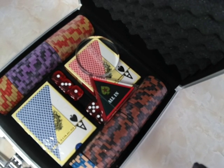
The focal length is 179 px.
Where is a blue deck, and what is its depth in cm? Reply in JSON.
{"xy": [38, 113], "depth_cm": 21.5}
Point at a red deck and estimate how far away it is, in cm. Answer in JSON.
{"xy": [87, 61], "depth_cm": 24.5}
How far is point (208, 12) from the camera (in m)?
0.131
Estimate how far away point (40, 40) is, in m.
0.243
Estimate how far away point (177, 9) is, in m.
0.153
